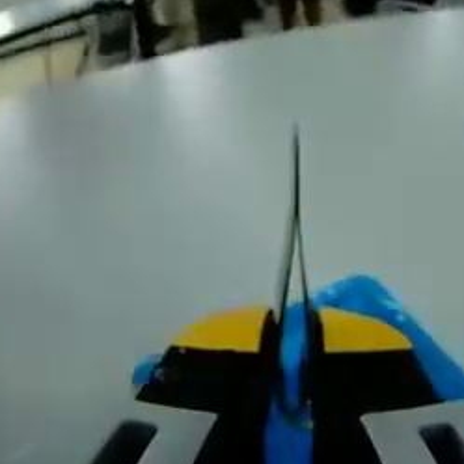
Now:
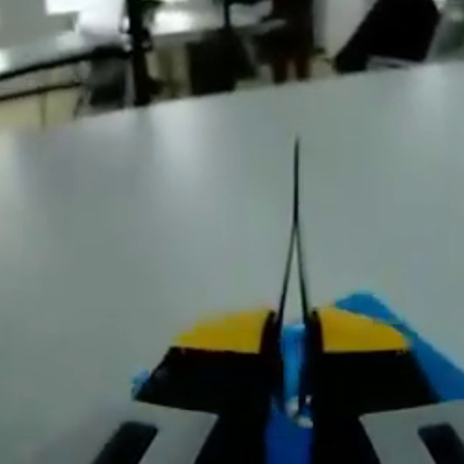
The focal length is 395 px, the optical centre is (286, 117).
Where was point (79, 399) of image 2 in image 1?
[90, 382]
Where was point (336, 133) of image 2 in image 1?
[343, 86]
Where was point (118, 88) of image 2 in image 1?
[124, 36]
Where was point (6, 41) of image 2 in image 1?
[7, 1]
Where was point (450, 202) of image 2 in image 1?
[458, 165]
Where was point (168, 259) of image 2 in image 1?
[173, 230]
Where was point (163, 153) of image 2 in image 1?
[166, 112]
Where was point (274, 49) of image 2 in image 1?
out of view
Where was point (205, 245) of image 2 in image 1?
[210, 213]
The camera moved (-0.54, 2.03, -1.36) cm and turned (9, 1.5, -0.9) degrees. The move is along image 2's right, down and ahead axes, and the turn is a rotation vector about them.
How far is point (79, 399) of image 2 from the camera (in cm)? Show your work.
In image 1: (90, 382)
Lens distortion: too large to triangulate
Depth ≈ 15.6 cm
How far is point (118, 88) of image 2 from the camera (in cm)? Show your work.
In image 1: (124, 36)
Lens distortion: too large to triangulate
Depth ≈ 209.5 cm
